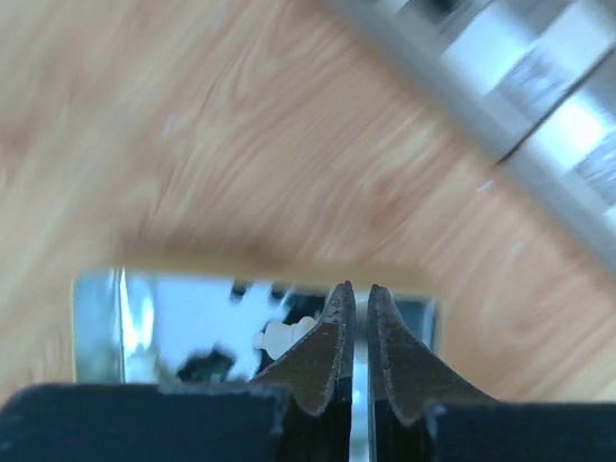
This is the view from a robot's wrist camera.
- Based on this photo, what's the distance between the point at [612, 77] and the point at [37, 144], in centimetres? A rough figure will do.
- Somewhere around 32 centimetres.
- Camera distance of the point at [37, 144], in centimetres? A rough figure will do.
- About 31 centimetres from the camera.
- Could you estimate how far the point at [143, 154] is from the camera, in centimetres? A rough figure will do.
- The depth is 30 centimetres.
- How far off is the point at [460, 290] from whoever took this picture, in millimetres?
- About 278 millimetres.
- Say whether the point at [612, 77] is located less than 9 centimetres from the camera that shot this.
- Nope
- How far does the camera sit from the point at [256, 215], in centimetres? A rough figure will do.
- Somewhere near 29 centimetres.
